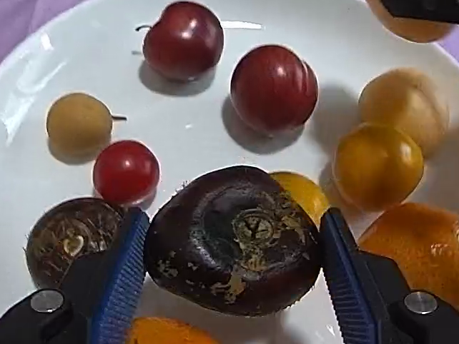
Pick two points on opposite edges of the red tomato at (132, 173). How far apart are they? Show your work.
True size ≈ 2.6 cm
Edges: (93, 173), (159, 173)
Size in pixels = 159 - 93 = 66 px
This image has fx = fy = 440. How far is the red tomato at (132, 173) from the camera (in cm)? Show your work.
Distance = focal length · true size / size in pixels = 440 · 2.6 / 66 = 17.3 cm
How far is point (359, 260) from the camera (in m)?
0.090
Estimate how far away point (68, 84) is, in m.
0.207
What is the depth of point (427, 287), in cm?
12.9
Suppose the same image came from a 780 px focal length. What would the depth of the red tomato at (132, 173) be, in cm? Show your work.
Distance = focal length · true size / size in pixels = 780 · 2.6 / 66 = 30.7 cm
